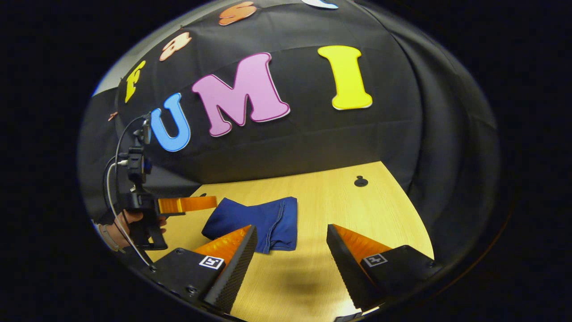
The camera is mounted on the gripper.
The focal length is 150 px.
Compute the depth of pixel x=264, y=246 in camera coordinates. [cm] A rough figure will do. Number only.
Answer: 31
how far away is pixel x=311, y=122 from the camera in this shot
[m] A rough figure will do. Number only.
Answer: 0.48
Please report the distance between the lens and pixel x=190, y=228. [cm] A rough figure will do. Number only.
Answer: 46
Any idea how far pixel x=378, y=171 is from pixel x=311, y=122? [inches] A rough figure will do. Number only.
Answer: 13
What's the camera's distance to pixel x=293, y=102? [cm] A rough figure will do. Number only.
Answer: 44
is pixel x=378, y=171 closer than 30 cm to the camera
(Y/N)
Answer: N.
